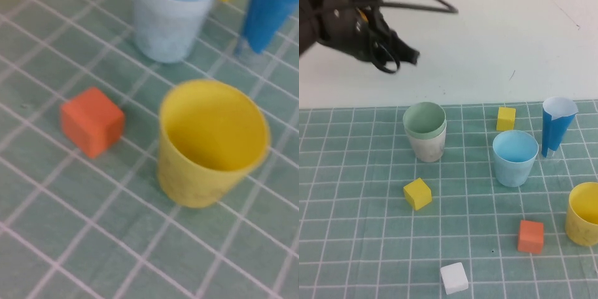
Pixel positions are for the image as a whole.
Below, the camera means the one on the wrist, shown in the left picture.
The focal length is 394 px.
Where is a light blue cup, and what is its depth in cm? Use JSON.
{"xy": [167, 24], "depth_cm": 37.0}
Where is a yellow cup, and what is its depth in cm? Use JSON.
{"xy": [211, 143], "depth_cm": 34.8}
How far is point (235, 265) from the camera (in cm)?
32.4
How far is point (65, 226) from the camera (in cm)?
31.1
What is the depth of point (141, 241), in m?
0.32
